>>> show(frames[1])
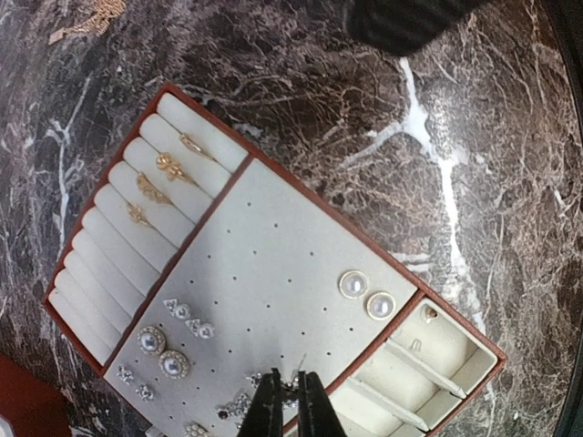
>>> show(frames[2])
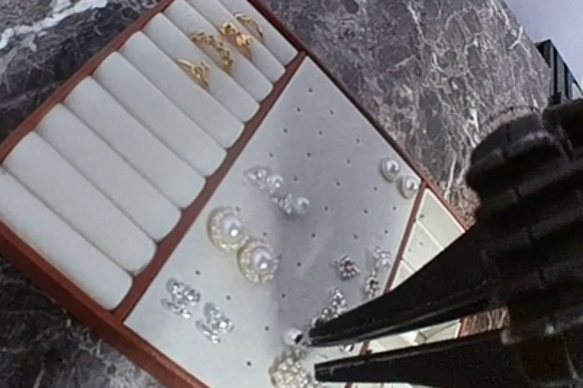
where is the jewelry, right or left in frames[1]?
left
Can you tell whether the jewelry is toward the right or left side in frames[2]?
left
